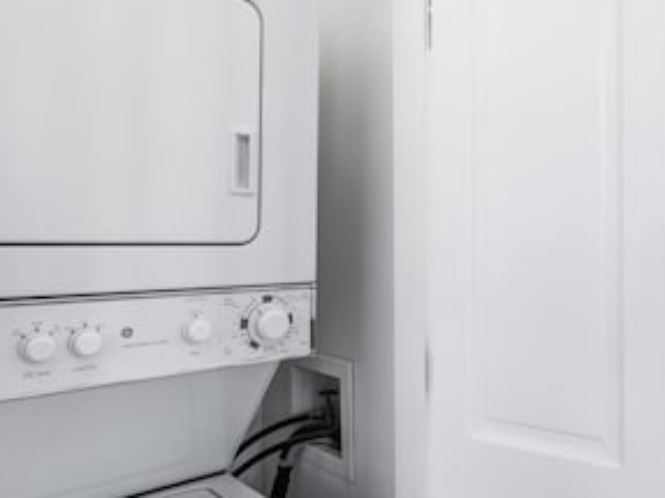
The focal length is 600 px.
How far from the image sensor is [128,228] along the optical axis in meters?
1.09

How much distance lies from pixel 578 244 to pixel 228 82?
69 centimetres

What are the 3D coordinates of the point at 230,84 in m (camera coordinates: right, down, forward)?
(-0.17, -0.30, 1.17)

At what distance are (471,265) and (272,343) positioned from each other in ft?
1.37

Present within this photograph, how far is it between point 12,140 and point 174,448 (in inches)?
30.8

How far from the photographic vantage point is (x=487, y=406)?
3.44 feet

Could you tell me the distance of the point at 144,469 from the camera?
57.1 inches

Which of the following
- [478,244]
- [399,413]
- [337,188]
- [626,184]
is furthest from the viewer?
[337,188]

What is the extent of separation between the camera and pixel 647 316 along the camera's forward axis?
2.70 feet

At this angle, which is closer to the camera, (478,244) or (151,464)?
(478,244)

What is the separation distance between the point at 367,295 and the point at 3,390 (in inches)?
27.3

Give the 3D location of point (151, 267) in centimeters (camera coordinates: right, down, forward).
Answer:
(-28, 3, 111)

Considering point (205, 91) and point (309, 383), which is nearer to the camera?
point (205, 91)

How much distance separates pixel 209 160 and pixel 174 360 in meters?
0.35

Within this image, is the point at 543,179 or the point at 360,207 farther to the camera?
the point at 360,207

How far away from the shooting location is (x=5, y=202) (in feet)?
3.29

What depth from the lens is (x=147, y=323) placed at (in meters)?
1.11

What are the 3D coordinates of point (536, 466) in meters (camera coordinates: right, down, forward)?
(0.35, 0.37, 0.96)

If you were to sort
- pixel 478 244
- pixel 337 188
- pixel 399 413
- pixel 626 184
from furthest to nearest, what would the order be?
pixel 337 188, pixel 399 413, pixel 478 244, pixel 626 184

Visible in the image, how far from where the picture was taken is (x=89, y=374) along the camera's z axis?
3.51 ft

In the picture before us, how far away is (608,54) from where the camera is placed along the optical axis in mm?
877

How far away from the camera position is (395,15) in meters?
1.25

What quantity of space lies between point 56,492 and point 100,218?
0.63 metres
